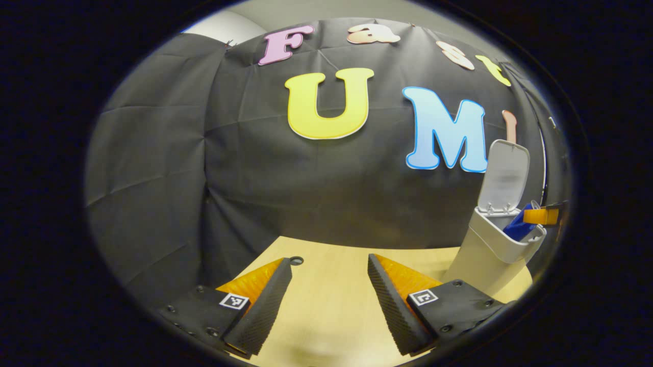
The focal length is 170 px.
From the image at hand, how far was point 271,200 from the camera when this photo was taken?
673 millimetres

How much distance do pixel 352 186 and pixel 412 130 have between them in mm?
320

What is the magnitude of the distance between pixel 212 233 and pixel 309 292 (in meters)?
0.75

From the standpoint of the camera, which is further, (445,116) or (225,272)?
(225,272)

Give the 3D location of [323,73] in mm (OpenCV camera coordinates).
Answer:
(-13, -527, 510)

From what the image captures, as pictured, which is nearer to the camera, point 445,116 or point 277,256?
point 445,116

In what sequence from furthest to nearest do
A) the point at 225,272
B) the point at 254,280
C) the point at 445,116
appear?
the point at 225,272 > the point at 445,116 > the point at 254,280

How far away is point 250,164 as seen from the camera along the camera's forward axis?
0.66m

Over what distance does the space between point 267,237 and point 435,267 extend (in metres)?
0.78

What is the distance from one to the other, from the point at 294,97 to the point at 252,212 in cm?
61.3

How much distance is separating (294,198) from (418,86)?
715mm

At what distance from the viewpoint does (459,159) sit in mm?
460

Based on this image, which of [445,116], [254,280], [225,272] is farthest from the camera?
[225,272]

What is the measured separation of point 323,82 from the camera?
0.52 meters

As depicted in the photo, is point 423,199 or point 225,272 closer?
point 423,199

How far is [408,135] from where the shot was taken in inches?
19.40

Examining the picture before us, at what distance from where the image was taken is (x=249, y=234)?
0.76 metres

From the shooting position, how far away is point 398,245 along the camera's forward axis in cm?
60.1

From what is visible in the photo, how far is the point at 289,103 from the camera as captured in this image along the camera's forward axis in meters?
0.56

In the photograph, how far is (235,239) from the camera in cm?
78.8

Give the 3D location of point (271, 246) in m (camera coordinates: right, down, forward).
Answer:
(-0.254, 0.303, 0.669)

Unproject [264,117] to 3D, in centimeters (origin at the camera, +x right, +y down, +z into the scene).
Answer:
(-26.6, -34.1, 60.1)

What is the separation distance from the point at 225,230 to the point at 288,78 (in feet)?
3.12
